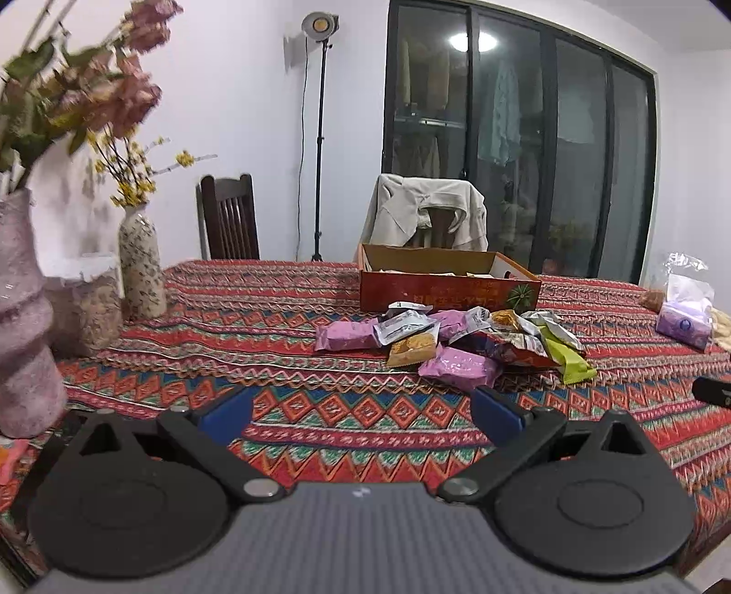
The surface at [259, 406] and the open red cardboard box at [448, 286] sit about 36.2 cm from each other.
The surface at [628, 196] and the surface at [491, 119] sit about 137.8 cm from each other.
The jacket at [397, 204] and the surface at [554, 125] sit about 154.1 cm from each other.
The surface at [320, 414] and the surface at [129, 198] sit about 43.3 cm from each other.
The depth of the jacket at [397, 204] is 142.4 cm.
The distance between the camera and the open red cardboard box at [448, 286] comes out to 55.4 cm.
Out of the surface at [491, 119] and the surface at [259, 406], closest to the camera is the surface at [259, 406].
